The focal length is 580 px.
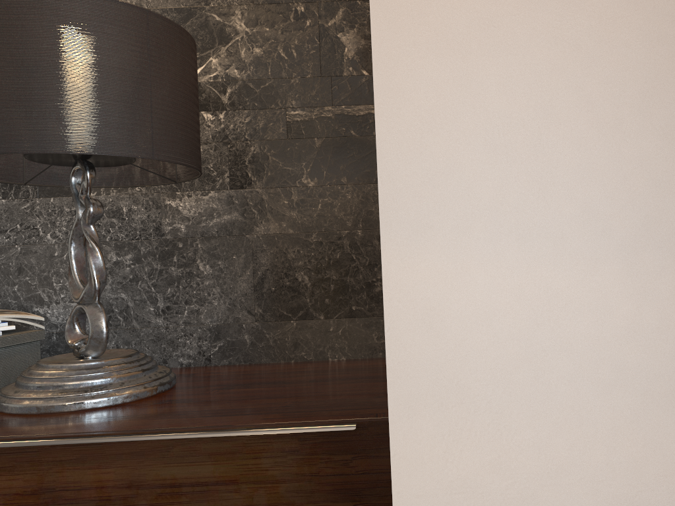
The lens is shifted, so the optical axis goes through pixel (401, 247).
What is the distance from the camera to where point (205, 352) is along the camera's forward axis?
1.84m

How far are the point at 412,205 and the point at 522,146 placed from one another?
0.65 ft

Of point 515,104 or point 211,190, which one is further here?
point 211,190

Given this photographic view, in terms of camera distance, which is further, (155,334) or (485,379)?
(155,334)

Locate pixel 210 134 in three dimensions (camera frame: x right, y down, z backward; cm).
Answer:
(-61, -36, -185)

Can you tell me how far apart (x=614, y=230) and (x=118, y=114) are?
1.08m

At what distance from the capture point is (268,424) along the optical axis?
1148mm

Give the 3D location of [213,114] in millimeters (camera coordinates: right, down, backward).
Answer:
(-600, -425, -1852)

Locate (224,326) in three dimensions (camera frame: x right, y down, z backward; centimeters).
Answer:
(-56, 25, -184)

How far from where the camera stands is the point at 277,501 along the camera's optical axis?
1139mm

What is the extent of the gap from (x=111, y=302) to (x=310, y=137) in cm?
82

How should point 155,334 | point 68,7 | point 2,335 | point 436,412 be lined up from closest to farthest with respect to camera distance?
point 436,412 → point 68,7 → point 2,335 → point 155,334

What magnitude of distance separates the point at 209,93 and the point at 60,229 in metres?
0.64

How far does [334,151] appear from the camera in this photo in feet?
6.09

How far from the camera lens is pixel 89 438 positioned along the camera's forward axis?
112 cm

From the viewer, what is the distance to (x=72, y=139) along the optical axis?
1256mm

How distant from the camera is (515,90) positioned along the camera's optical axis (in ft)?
2.99

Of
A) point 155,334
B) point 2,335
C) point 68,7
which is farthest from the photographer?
point 155,334

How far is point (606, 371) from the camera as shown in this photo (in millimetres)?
916

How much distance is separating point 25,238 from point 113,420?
929 millimetres

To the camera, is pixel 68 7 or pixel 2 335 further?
pixel 2 335

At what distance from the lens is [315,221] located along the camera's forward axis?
1.85m

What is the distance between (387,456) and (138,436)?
1.59 ft
